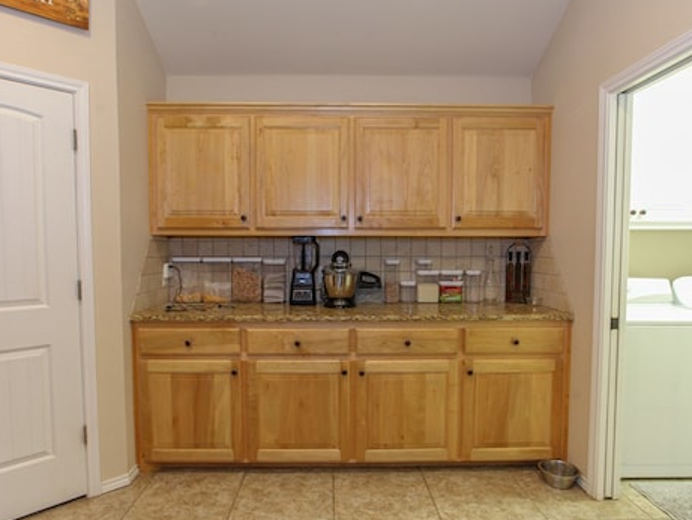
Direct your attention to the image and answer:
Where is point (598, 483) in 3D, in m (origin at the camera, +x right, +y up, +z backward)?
(1.27, -1.13, -2.35)

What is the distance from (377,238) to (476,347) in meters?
1.02

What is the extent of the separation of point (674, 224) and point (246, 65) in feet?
9.18

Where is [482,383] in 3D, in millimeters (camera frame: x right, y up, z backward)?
(760, -692, -2616)

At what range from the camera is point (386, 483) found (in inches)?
99.5

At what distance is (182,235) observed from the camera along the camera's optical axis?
288cm

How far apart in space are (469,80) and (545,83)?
476mm

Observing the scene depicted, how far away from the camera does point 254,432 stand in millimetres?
2578

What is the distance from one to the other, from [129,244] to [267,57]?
1.44 meters

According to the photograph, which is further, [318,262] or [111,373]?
[318,262]

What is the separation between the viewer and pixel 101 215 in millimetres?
2338

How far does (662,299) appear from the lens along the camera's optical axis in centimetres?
300

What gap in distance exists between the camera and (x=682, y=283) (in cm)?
300

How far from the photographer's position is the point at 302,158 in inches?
113

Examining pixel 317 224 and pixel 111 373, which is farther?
pixel 317 224

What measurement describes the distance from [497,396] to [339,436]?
909 mm

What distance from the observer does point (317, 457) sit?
8.51ft

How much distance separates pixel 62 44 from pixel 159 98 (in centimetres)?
78

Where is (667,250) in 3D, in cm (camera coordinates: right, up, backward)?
(210, 6, -312)

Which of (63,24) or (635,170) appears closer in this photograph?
(63,24)

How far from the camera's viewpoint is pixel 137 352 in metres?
2.55
